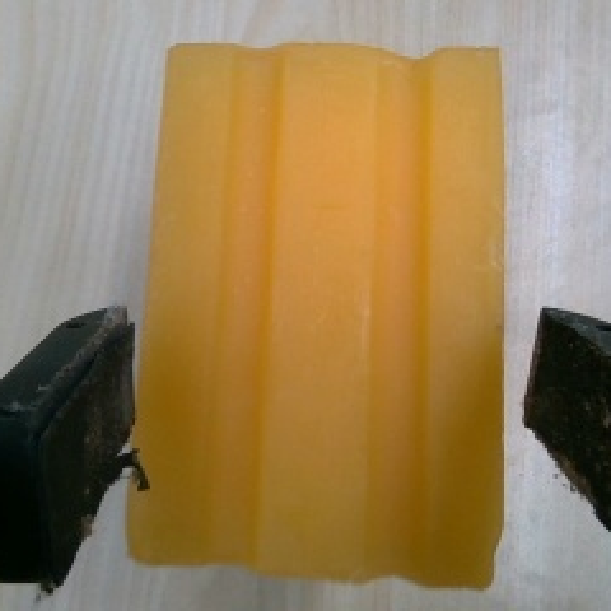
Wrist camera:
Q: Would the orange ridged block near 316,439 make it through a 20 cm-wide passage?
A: yes
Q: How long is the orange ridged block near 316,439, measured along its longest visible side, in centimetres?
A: around 10.5 cm
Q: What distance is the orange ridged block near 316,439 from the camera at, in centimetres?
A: around 10.4 cm
